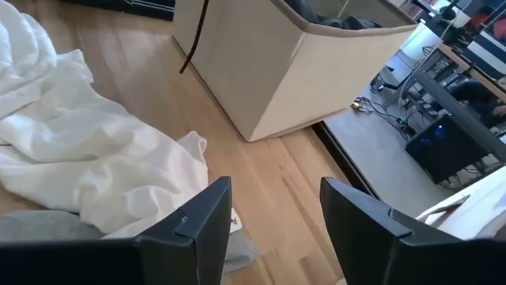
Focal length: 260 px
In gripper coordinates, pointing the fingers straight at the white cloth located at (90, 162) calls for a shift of 0.18 m left and 0.05 m down.
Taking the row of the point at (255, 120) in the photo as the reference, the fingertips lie below it.
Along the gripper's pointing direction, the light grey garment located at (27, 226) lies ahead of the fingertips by 0.07 m.
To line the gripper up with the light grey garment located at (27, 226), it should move 0.19 m left and 0.08 m down.
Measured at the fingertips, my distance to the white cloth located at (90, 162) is 0.23 m.
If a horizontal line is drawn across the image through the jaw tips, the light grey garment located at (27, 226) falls below it.
